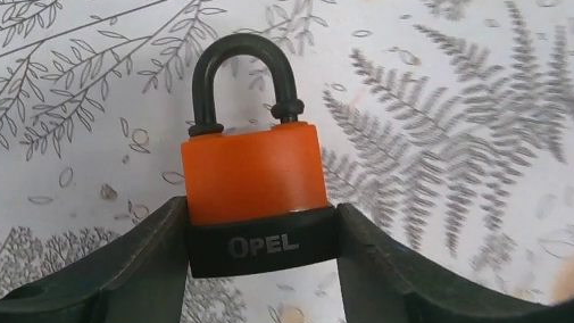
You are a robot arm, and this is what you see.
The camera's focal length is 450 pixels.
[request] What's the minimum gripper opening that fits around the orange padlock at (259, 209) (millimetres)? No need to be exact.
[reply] roughly 41 millimetres
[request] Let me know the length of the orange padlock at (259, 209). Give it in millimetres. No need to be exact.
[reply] roughly 72 millimetres
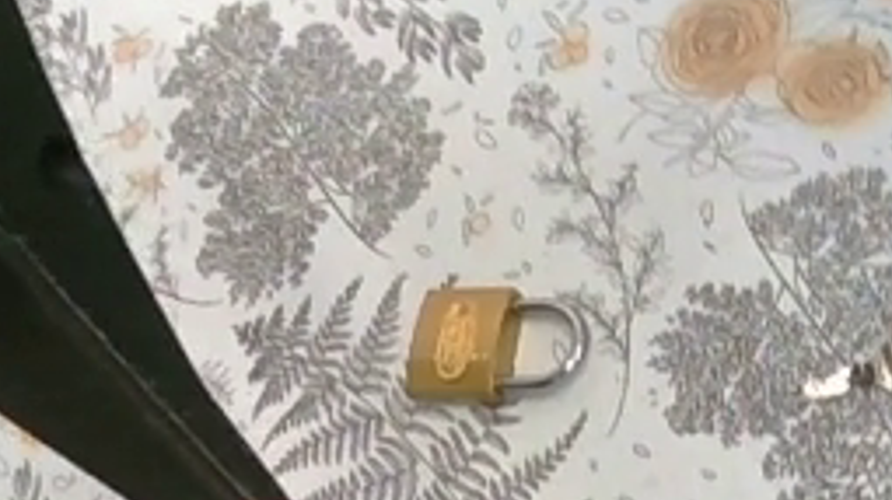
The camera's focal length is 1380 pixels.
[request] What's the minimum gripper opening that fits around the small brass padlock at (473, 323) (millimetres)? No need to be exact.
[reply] roughly 37 millimetres
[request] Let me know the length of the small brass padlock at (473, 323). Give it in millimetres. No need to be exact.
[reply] roughly 55 millimetres
